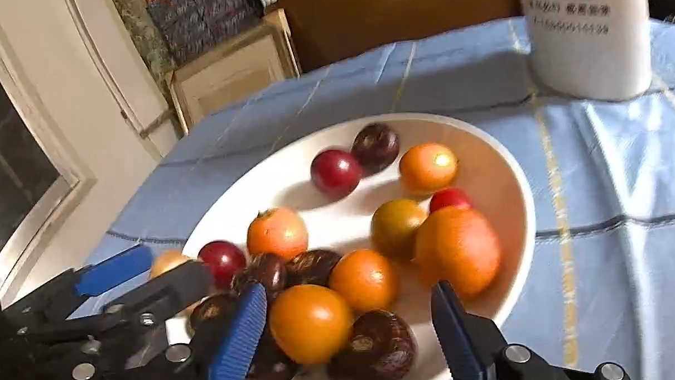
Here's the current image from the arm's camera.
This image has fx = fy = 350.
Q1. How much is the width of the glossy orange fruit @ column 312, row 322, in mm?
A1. 39 millimetres

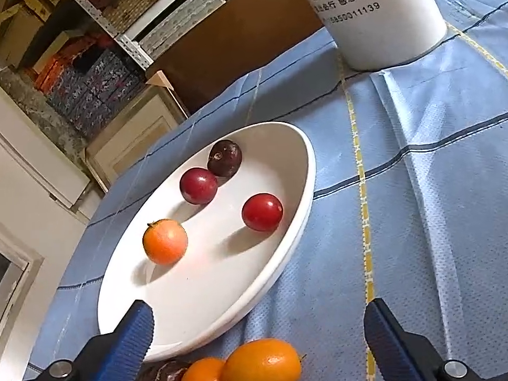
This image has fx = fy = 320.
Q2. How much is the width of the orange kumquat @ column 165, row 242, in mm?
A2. 45 millimetres

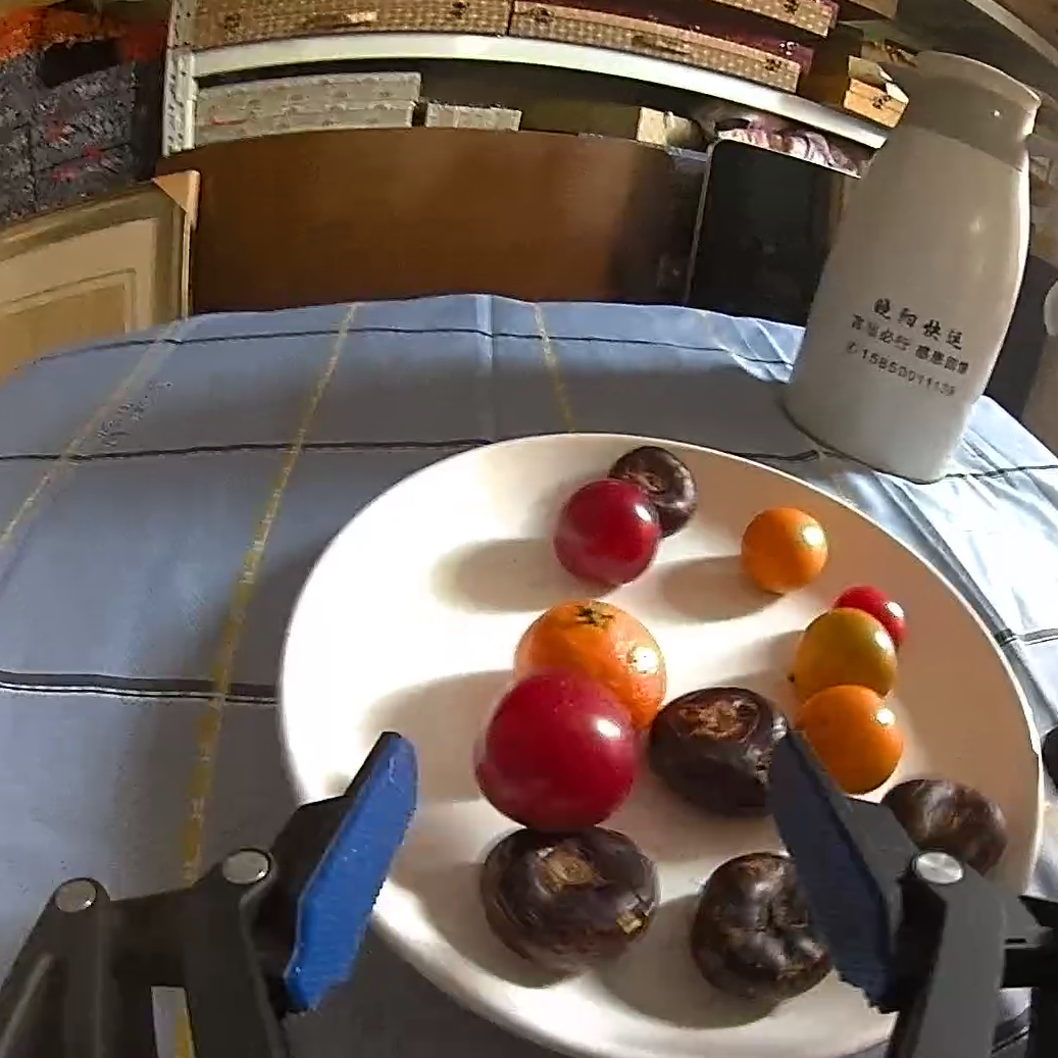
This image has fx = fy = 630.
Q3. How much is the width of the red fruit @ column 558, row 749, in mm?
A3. 37 millimetres

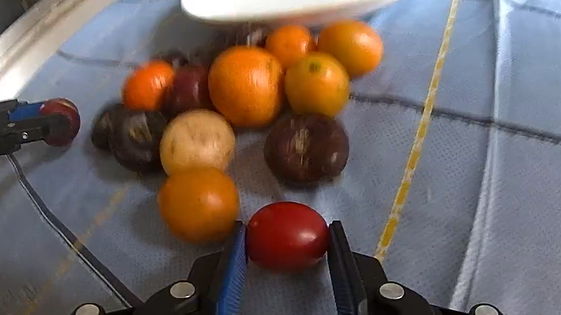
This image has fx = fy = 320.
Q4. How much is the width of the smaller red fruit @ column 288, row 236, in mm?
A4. 30 millimetres

